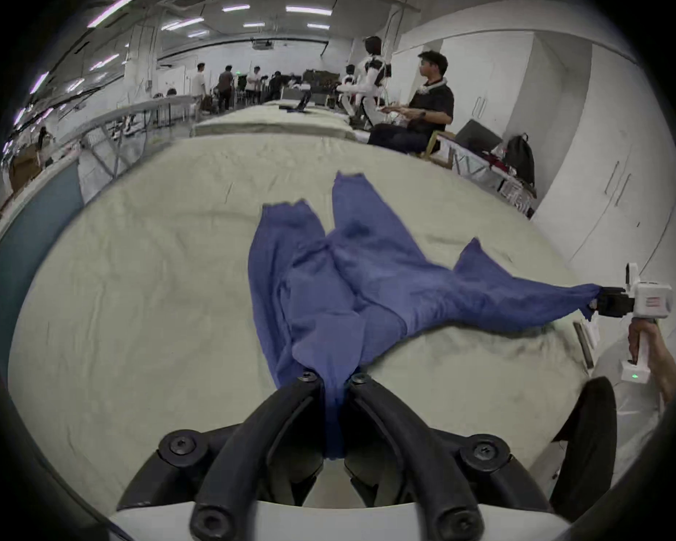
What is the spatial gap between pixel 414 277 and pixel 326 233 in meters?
0.14

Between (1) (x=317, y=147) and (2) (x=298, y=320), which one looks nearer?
(2) (x=298, y=320)

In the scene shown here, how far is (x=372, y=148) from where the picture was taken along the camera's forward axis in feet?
2.67

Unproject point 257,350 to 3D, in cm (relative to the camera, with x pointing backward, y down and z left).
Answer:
(-17.6, 7.5, 7.6)

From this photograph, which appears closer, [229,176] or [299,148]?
[229,176]

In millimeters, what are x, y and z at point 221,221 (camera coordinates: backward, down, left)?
(-287, -78, 183)

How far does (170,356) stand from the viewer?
14.4 centimetres

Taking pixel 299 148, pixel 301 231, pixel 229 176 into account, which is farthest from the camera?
pixel 299 148

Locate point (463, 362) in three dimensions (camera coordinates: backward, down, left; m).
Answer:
(-0.206, 0.111, -0.152)

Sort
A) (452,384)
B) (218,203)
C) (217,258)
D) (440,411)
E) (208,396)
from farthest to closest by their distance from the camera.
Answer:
(218,203)
(217,258)
(452,384)
(440,411)
(208,396)

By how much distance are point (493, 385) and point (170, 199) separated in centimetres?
60.8

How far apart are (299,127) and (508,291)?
1.36 metres

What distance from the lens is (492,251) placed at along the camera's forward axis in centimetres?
41.3

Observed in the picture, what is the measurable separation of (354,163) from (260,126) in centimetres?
90.3

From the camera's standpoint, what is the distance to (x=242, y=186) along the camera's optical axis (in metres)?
0.37

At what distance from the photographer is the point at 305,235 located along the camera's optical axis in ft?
0.91

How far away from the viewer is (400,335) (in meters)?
0.19

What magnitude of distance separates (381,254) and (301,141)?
649 millimetres

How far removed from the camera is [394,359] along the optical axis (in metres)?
0.19

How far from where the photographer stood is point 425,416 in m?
0.16

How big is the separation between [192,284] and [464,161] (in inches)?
73.74

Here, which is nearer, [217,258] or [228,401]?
[228,401]

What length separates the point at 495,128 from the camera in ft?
4.19
